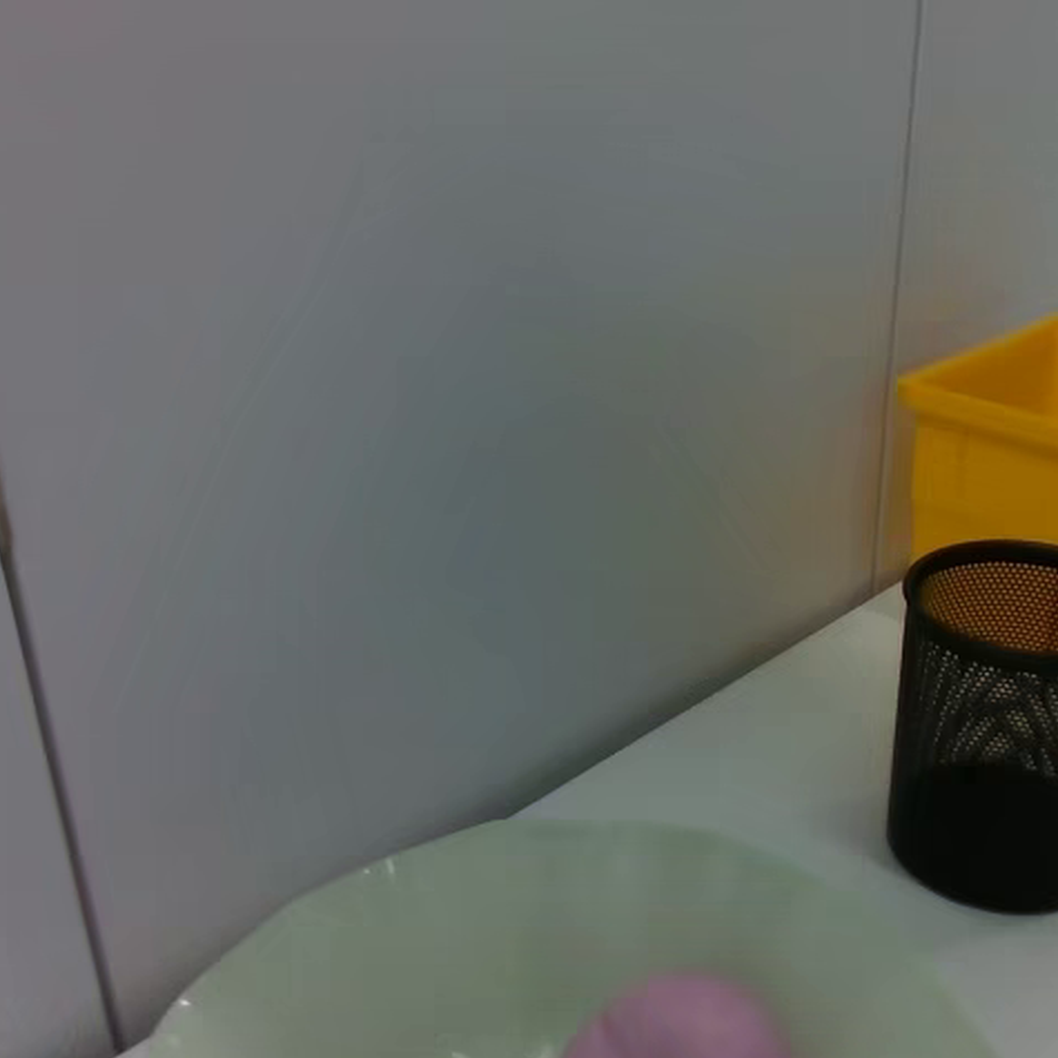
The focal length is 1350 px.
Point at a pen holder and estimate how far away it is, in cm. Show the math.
Pixel: (1021, 722)
Edge pixels: (975, 908), (1041, 544)
Size in pixels = √((1041 - 975)² + (908 - 544)²) = 370 px
True size ≈ 13.0 cm
Depth = focal length × true size / size in pixels = 1350 × 13.0 / 370 = 47.4 cm
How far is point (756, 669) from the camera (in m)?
0.621
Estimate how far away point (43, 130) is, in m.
0.324
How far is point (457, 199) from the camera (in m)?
0.419
